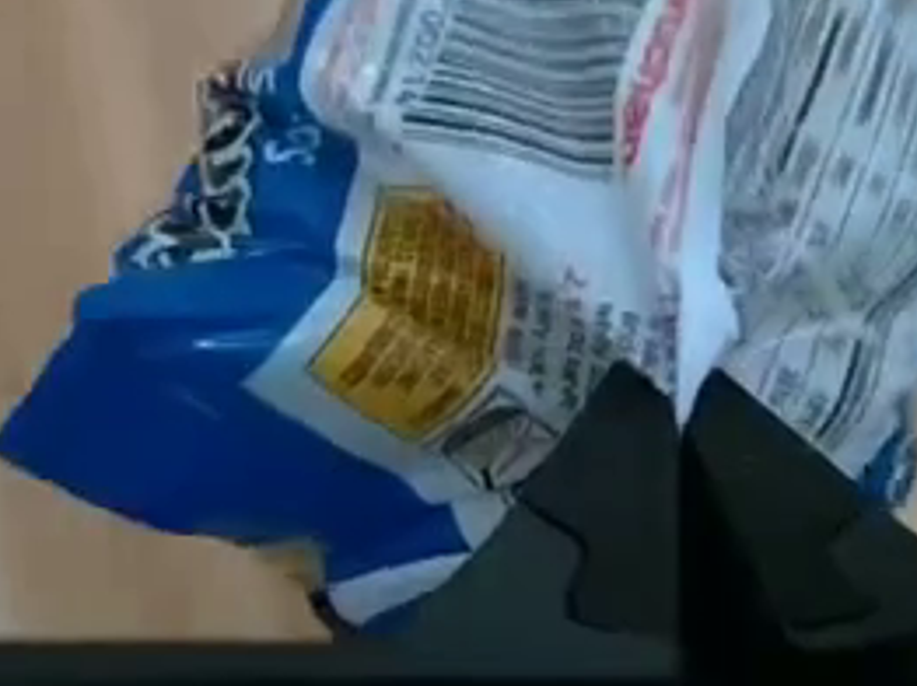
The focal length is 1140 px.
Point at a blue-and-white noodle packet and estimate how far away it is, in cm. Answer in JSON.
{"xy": [547, 250], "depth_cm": 10.2}
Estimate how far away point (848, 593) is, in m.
0.064
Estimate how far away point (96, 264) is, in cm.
21.0
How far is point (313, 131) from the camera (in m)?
0.109
